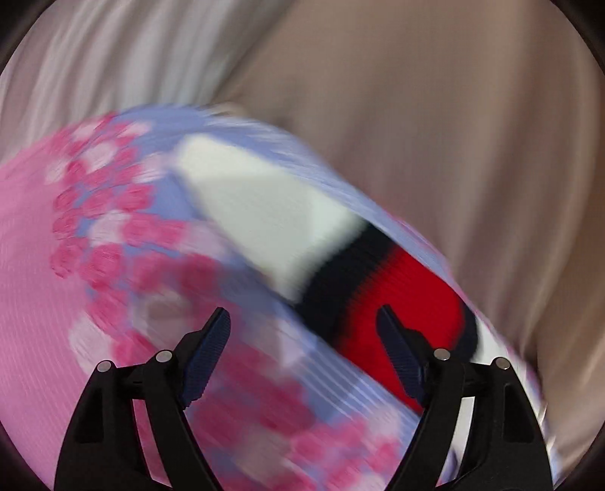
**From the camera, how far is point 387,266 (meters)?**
Measured from the camera, point 387,266 is 0.147 meters away.

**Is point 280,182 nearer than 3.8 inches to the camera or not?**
no

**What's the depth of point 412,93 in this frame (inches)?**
The distance from the camera to point 412,93 is 7.1 inches.

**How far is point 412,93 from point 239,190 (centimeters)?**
Between point 412,93 and point 239,190, the distance is 19.8 centimeters.

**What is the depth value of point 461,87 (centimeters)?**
Looking through the camera, point 461,87 is about 14.2 centimeters away.

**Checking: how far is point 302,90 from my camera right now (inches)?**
In this image, the depth of point 302,90 is roughly 9.0 inches.

